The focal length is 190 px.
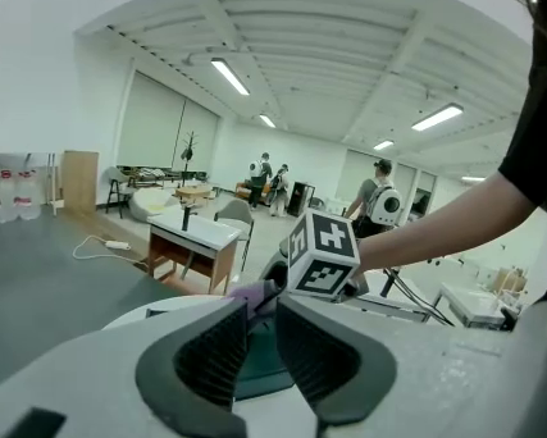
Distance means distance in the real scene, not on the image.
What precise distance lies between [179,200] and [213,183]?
5.098 feet

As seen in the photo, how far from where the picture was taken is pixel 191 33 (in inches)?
72.38

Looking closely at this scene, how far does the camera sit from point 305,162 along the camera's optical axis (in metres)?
4.892

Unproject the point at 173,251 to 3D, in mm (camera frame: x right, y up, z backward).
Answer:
(-818, -280, -1479)

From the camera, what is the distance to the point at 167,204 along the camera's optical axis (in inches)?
129.63

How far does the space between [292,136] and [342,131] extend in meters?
1.302

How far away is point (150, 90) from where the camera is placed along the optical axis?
9.519 ft

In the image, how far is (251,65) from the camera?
253.3 cm

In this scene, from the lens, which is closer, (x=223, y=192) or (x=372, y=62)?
(x=372, y=62)

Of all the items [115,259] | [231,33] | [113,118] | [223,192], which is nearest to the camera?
[115,259]

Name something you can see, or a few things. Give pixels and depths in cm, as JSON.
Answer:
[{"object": "cloth", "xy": [251, 293], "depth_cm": 30.0}]

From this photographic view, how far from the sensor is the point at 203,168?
519.9 cm

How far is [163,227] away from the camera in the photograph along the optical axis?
1230 millimetres

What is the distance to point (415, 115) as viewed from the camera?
9.132ft

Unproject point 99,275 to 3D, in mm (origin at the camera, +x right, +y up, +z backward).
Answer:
(-1258, -444, -1096)

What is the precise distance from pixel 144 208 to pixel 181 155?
2.020 metres

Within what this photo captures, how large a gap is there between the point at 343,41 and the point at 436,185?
15.382 ft
